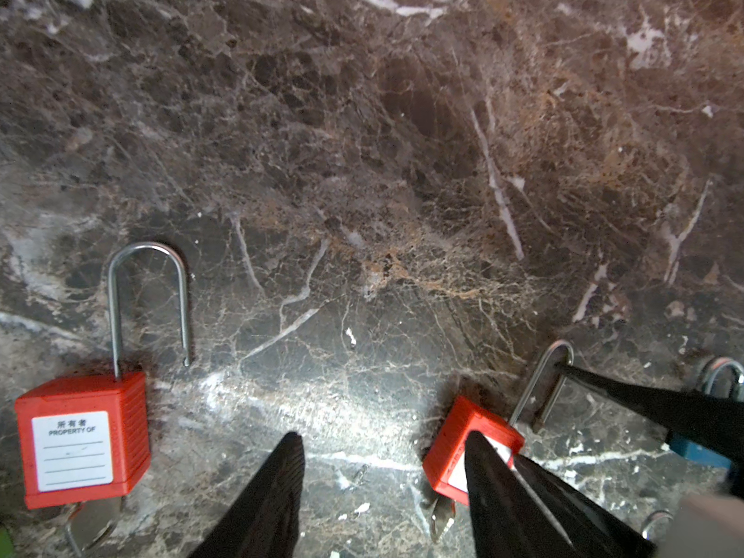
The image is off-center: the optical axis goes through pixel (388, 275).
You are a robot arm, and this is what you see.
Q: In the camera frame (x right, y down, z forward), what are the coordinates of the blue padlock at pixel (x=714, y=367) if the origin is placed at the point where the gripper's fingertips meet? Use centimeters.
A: (22.7, 1.1, 11.7)
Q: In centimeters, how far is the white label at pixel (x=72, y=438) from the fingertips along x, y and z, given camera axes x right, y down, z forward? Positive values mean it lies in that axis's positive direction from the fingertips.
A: (-12.8, 1.6, 3.7)
